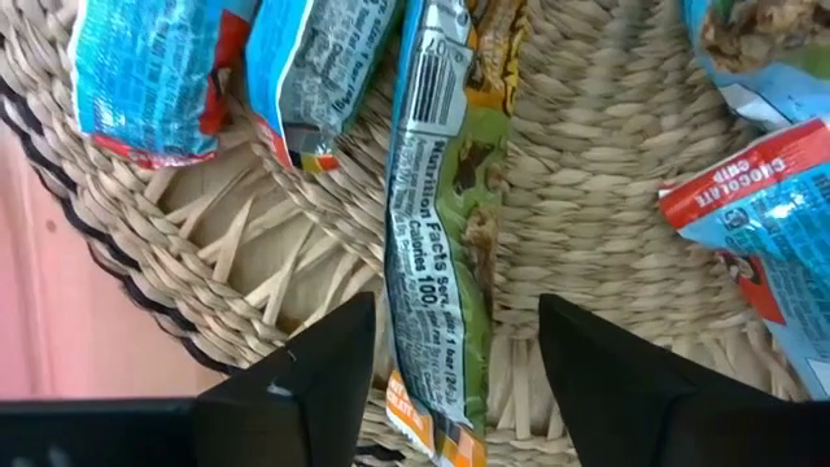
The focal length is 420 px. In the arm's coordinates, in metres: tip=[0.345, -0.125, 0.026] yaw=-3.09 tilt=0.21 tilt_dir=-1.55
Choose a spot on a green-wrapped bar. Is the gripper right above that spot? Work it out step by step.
Green-wrapped bar: at (438, 222)
Spot straight below the gripper: (457, 310)
Error right in the image ≈ -0.006 m
Error up in the image ≈ 0.025 m
Image right, in the arm's axes = (cos(yaw), sin(yaw)) = (cos(-3.09), sin(-3.09)) = (-0.999, -0.052)
Image up, in the arm's axes = (-sin(yaw), cos(yaw)) = (0.052, -0.999)
Move = error right · image right + error up · image up = -0.006 · (-0.999, -0.052) + 0.025 · (0.052, -0.999) = (0.007, -0.025) m
Goal = tip + move = (0.345, -0.125) + (0.007, -0.025) = (0.352, -0.150) m
Length of the move = √(0.007² + (-0.025)²) = 0.026 m
Lined up (within 0.02 m)? 0.026 ≥ 0.02, so no
